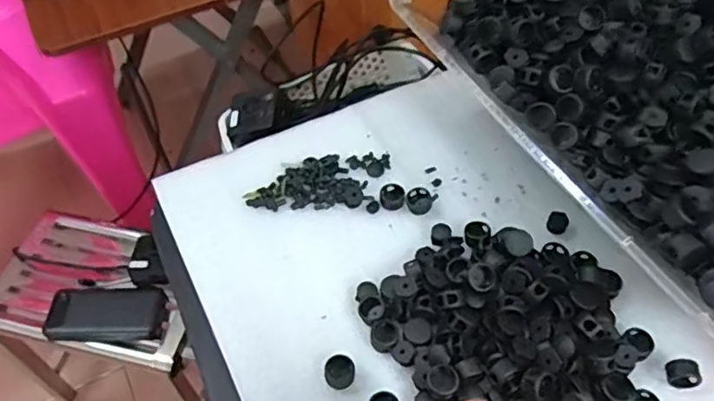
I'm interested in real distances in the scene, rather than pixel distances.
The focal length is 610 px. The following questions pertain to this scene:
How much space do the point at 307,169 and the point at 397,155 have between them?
66 mm

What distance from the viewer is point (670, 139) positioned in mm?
339

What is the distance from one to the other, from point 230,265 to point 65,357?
82.0 cm

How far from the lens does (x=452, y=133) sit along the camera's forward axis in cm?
45.9

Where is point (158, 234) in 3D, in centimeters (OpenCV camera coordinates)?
(-28.9, 5.0, 89.2)

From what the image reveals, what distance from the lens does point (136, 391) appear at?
1184mm

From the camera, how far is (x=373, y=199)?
42.0cm

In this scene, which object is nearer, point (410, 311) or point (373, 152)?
point (410, 311)

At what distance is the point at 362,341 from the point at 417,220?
0.096 metres

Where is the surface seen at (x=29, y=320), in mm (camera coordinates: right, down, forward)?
(-481, 177, 899)

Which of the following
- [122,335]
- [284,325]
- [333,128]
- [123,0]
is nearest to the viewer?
[284,325]

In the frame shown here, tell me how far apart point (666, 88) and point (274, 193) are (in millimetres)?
254

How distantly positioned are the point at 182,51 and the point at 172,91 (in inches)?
5.48

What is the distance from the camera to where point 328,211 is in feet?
1.381

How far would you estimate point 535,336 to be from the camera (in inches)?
12.97

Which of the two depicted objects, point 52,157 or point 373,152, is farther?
point 52,157

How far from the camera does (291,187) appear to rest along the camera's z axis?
42.8cm

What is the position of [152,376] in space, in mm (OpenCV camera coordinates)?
(-393, 338, 1176)

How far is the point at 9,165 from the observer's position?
150.5cm

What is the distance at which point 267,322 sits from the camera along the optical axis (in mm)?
368

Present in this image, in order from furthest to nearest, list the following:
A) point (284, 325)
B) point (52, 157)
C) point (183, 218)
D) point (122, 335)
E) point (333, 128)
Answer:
1. point (52, 157)
2. point (122, 335)
3. point (333, 128)
4. point (183, 218)
5. point (284, 325)

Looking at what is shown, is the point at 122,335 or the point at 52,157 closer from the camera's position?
the point at 122,335

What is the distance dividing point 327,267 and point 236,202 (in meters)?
0.083
